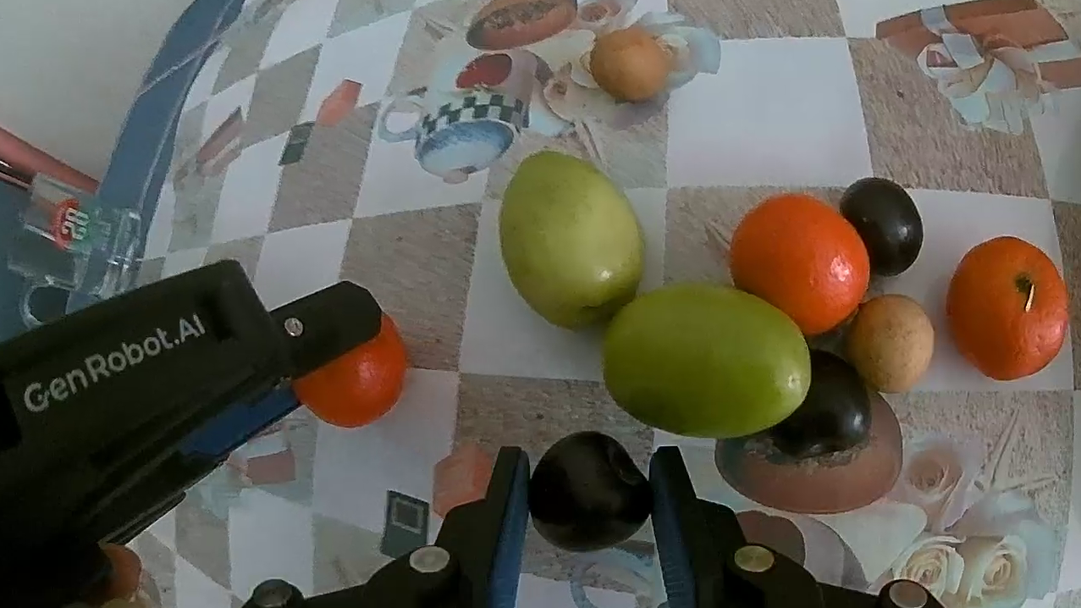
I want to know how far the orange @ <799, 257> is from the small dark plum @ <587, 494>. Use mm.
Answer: 69 mm
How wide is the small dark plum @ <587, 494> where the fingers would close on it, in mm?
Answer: 26 mm
